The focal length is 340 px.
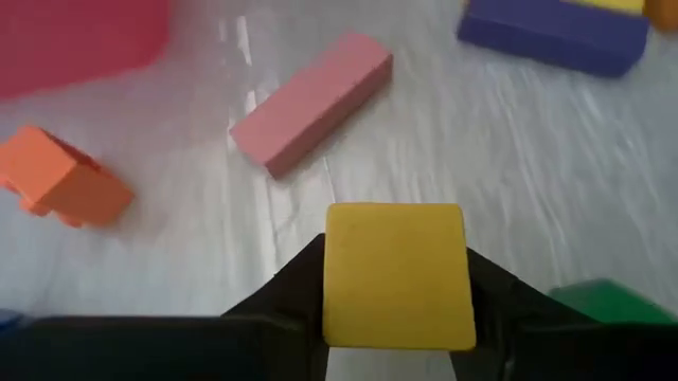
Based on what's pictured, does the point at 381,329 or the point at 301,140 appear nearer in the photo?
the point at 381,329

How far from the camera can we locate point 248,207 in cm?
14.5

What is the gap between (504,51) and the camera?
0.162 metres

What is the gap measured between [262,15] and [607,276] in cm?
20.0

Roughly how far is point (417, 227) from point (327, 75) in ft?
0.325

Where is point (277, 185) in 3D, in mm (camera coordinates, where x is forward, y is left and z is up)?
(148, 28, 4)

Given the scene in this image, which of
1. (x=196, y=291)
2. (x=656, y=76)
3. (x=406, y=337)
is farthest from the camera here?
(x=656, y=76)

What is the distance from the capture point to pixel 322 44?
0.575ft

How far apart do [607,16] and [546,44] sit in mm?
29

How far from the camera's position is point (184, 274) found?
13.7cm

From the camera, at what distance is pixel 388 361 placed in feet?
0.393

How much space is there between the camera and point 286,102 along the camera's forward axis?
14.4 centimetres

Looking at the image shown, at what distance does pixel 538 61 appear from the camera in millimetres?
161

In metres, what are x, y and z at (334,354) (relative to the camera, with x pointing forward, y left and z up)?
(0.122, 0.003, -0.057)

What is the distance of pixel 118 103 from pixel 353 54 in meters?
0.120

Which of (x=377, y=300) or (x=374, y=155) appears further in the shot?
(x=374, y=155)

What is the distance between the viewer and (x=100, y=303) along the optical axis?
0.442 feet

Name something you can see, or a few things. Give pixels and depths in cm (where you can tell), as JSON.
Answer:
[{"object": "green block", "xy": [604, 298]}, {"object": "small yellow block", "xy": [394, 277], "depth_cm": 6.6}, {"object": "pink bar", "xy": [313, 101], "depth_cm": 14.3}, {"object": "orange block", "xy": [64, 181], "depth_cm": 12.1}]
